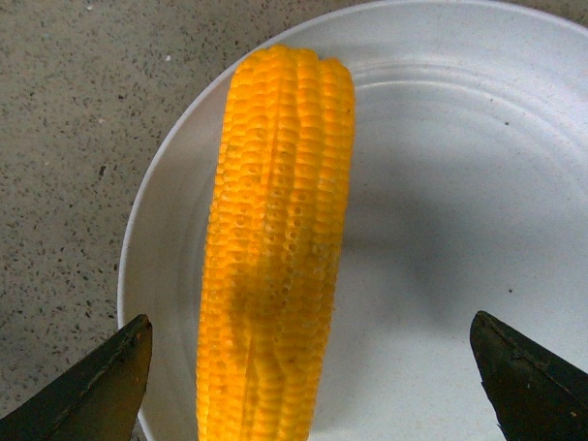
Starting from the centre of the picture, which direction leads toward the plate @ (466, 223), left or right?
right
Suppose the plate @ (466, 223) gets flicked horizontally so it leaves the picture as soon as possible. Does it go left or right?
right
